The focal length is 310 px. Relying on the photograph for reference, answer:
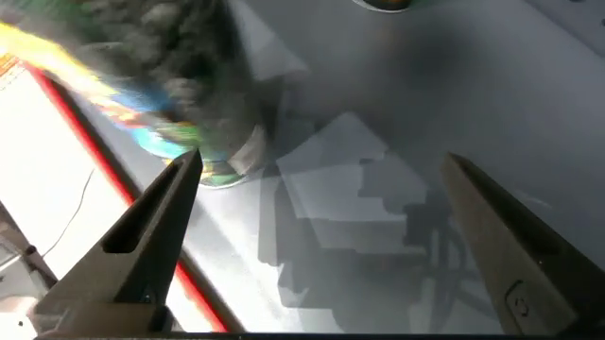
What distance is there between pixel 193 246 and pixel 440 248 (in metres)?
0.160

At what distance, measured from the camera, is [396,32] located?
234 millimetres

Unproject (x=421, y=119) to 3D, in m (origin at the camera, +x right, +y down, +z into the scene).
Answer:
(0.084, -0.035, 0.217)

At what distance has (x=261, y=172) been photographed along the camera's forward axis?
21.4 centimetres

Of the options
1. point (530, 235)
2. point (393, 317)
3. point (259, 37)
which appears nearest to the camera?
point (530, 235)

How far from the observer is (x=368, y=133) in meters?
0.216

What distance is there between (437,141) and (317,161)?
0.084m

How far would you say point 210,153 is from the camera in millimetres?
154

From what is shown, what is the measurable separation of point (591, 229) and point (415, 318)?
12.8 centimetres

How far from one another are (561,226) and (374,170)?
0.124 meters

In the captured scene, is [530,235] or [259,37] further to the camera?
[259,37]

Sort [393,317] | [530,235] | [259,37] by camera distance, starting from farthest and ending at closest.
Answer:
[259,37] → [393,317] → [530,235]

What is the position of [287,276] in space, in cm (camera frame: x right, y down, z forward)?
(-0.8, 6.8, 19.6)

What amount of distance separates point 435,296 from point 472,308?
2.3 centimetres

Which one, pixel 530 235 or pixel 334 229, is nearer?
pixel 530 235

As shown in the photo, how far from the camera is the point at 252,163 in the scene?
203mm

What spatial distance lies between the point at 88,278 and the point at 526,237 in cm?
10.6

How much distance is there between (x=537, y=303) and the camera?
0.229 ft

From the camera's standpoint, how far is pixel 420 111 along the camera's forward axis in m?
0.218

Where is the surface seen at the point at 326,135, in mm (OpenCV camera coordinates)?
(18, -23, 218)

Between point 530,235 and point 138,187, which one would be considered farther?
point 138,187

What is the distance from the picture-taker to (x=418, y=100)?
0.723 ft

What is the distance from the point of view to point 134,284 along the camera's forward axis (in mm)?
70
